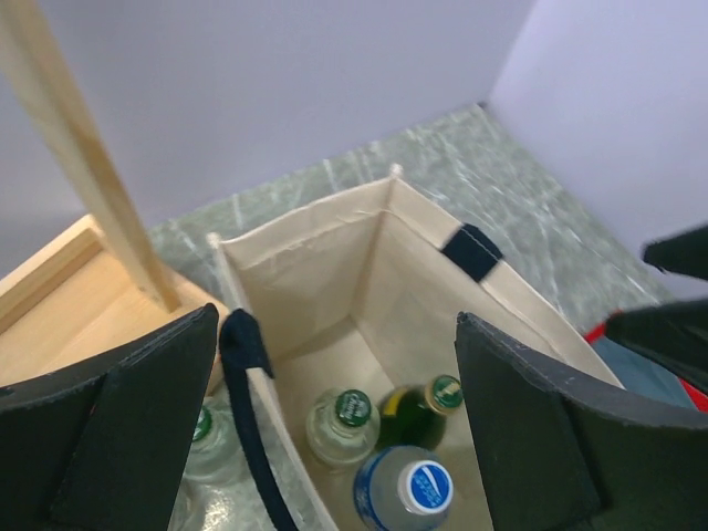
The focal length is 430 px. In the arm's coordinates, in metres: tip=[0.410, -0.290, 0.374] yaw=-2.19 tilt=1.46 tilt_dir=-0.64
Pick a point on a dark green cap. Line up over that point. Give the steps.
Dark green cap: pixel (352, 406)
Where the gripper would land: (294, 470)
Error right in the image ≈ 0.034 m
Error up in the image ≈ 0.022 m
Image right, in the arm's axes = (cos(yaw), sin(yaw)) = (cos(-2.19), sin(-2.19)) = (-0.580, -0.814)
Image up, in the arm's axes = (-sin(yaw), cos(yaw)) = (0.814, -0.580)
Move = error right * image right + error up * image up = 0.034 * (-0.580, -0.814) + 0.022 * (0.814, -0.580) = (-0.002, -0.040) m
New position = tip + move = (0.410, -0.290) + (-0.002, -0.040) = (0.408, -0.330) m
Length of the move = sqrt((-0.002)^2 + (-0.040)^2) = 0.040 m
Lined up before moving (within 0.02 m)? 0.040 >= 0.02, so no
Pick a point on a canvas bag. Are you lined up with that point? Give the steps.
Canvas bag: pixel (321, 309)
Where the gripper would land: (294, 470)
Error right in the image ≈ 0.010 m
Error up in the image ≈ 0.125 m
Image right, in the arm's axes = (cos(yaw), sin(yaw)) = (cos(-2.19), sin(-2.19)) = (-0.580, -0.814)
Image up, in the arm's axes = (-sin(yaw), cos(yaw)) = (0.814, -0.580)
Move = error right * image right + error up * image up = 0.010 * (-0.580, -0.814) + 0.125 * (0.814, -0.580) = (0.096, -0.081) m
New position = tip + move = (0.410, -0.290) + (0.096, -0.081) = (0.506, -0.371) m
Length of the move = sqrt(0.096^2 + (-0.081)^2) = 0.126 m
Lined up (within 0.02 m)? 0.126 >= 0.02, so no
